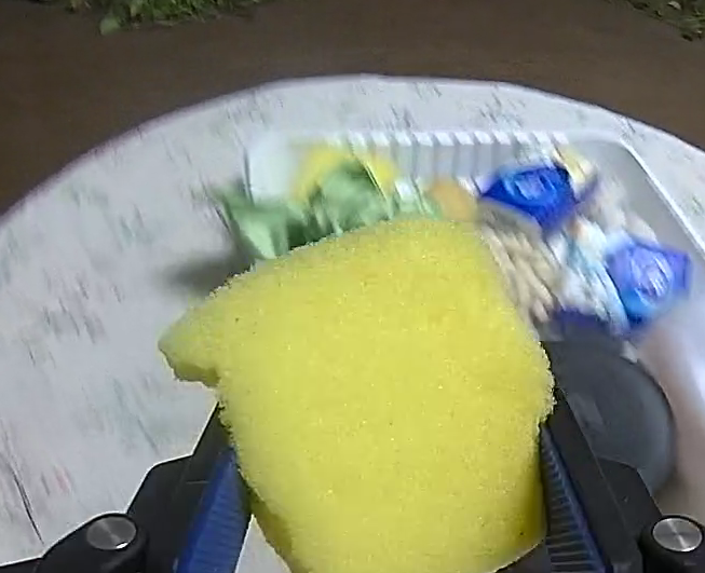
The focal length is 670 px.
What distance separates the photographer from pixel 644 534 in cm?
7.7

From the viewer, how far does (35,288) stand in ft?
1.129

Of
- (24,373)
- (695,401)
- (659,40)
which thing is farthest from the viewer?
(659,40)

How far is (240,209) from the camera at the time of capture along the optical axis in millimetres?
323

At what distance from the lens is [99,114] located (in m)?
1.262

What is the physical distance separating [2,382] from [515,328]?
0.281 meters

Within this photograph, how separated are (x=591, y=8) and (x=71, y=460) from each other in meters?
2.029

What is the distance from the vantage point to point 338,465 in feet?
0.324

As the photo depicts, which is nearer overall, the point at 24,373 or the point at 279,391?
the point at 279,391

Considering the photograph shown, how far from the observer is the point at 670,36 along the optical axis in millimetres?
1795

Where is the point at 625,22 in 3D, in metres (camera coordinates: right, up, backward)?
(0.843, 0.812, -1.826)

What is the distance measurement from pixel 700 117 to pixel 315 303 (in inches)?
66.21

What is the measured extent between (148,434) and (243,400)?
21.1 centimetres

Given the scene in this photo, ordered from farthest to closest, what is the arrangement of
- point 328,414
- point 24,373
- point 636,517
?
point 24,373, point 328,414, point 636,517

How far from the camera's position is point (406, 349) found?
0.353ft

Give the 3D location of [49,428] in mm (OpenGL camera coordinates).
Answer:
(-143, -69, -288)

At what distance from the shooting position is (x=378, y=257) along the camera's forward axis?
0.382 feet

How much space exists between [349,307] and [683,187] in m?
0.446

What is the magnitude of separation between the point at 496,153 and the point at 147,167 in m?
0.235

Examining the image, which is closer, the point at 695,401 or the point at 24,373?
the point at 695,401

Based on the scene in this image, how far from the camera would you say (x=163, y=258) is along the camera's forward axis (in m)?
0.369

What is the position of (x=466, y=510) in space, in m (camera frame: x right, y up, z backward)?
(0.017, -0.035, -0.097)

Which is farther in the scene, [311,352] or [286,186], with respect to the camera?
[286,186]
